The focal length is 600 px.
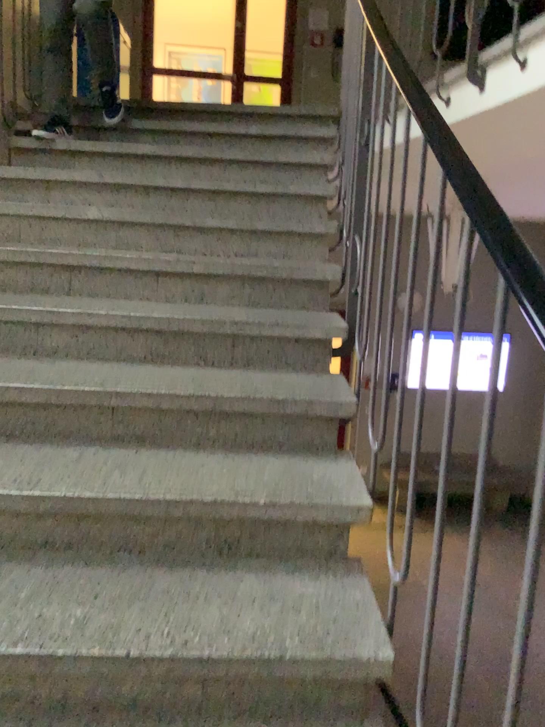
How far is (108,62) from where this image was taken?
2941 millimetres

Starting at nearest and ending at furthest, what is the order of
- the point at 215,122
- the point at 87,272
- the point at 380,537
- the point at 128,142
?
1. the point at 380,537
2. the point at 87,272
3. the point at 128,142
4. the point at 215,122

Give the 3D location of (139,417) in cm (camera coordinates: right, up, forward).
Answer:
(-36, -17, 163)

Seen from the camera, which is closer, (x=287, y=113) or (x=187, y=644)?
(x=187, y=644)

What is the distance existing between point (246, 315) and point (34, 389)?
66 cm

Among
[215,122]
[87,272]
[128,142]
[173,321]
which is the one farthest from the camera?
[215,122]

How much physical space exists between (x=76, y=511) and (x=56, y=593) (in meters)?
0.20

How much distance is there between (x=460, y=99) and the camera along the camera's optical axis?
2.51 metres

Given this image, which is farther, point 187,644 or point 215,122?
point 215,122

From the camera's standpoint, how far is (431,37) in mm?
2736

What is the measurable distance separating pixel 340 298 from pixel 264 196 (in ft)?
3.27

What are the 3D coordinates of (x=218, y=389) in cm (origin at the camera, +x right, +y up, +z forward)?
(-15, -10, 173)

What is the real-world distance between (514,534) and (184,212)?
2.08 metres

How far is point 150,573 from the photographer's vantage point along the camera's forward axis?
131 cm

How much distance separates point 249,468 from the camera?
151cm

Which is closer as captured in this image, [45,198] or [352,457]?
[352,457]

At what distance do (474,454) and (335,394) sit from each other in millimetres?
899

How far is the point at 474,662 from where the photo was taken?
2.60 feet

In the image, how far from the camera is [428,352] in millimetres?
1034

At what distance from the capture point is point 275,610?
3.92 feet

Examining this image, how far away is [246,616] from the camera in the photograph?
45.9 inches

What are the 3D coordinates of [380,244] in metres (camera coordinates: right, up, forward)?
(0.27, 0.28, 1.50)

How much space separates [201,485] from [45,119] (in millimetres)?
2353
